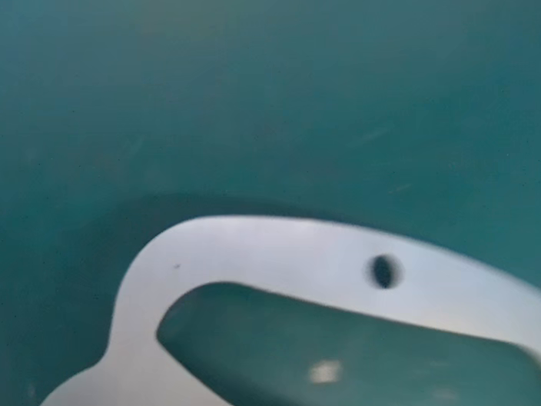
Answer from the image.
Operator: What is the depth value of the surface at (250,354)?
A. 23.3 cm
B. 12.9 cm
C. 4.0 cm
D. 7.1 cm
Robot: B
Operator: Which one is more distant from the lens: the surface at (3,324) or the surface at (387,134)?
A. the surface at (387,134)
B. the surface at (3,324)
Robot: A
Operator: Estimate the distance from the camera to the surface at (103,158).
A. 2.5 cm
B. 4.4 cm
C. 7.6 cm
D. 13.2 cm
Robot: D
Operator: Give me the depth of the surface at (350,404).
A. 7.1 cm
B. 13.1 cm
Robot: B
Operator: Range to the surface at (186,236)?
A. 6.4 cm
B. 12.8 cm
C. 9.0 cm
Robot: B
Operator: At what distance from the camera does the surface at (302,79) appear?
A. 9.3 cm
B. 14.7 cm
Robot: B
